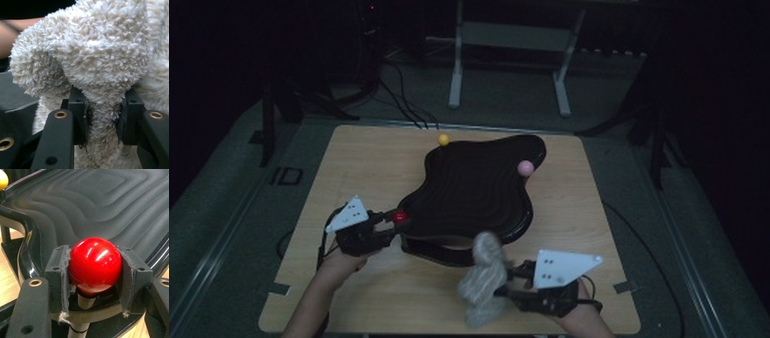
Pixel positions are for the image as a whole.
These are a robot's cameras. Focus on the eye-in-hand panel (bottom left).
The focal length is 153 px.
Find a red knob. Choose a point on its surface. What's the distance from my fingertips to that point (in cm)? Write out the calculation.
Where the fingertips would meet: at (91, 262), depth ≈ 11.2 cm
Red knob: at (94, 264), depth ≈ 8.2 cm
Forward = object depth − fingertip depth = 8.2 − 11.2 = -3.0 cm
Right of the fingertips ≈ -0.1 cm
Down from the fingertips ≈ -0.1 cm
Straight-line distance = √(forward² + right² + down²) = √((-3.0)² + (-0.1)² + (-0.1)²) = 3.0 cm
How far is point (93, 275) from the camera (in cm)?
8.1
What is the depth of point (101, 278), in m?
0.082
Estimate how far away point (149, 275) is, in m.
0.074
